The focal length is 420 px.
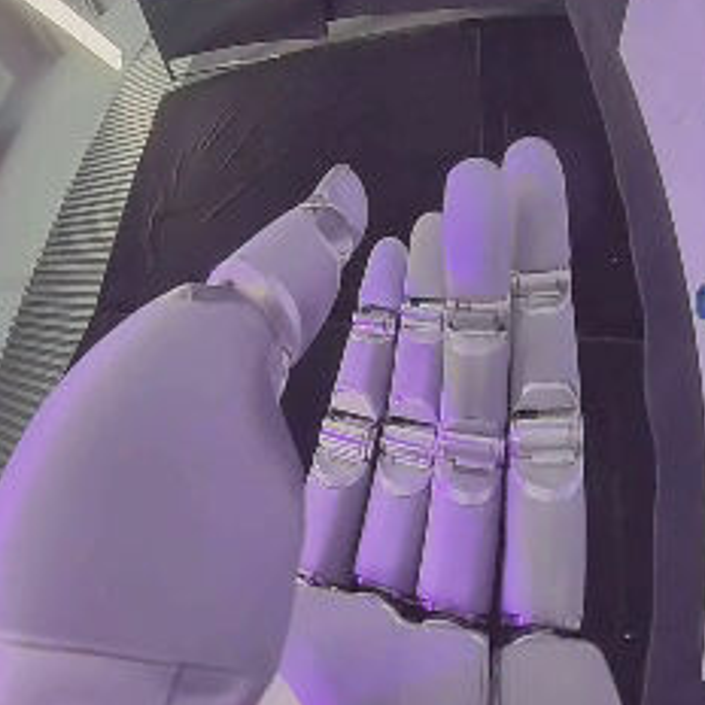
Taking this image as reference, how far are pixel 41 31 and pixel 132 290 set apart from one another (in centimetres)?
189.7

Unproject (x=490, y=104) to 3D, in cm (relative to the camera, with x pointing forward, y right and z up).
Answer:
(95.0, 35.9, 48.5)

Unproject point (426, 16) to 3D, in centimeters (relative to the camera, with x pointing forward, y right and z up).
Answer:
(110.2, 25.4, 80.3)

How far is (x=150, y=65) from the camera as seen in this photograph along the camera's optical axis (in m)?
1.516

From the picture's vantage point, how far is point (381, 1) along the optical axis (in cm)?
108.4

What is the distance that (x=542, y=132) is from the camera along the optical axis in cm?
89.1

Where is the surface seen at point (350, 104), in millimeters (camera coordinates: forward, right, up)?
(1063, 10, 542)

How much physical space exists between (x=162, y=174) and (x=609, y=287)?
125.5 cm

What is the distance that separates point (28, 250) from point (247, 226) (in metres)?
1.039

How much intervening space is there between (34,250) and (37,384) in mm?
529

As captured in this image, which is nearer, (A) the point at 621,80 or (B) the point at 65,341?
(A) the point at 621,80

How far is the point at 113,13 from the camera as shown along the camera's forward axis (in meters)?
1.885

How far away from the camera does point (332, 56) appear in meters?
1.158

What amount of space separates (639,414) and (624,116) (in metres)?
0.538

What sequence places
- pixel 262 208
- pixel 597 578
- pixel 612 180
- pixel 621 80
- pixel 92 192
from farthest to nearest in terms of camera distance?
pixel 92 192 > pixel 262 208 > pixel 612 180 > pixel 597 578 > pixel 621 80

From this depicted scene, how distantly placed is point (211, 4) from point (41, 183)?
1.028m

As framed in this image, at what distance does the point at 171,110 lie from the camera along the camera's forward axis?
4.260ft

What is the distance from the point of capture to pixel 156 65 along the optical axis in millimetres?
1499

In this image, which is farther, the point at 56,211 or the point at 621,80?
the point at 56,211

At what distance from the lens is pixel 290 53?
4.012ft

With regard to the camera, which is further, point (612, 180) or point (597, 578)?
point (612, 180)

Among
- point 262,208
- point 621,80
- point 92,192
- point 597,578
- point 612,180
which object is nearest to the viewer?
point 621,80

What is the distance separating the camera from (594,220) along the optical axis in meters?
0.815
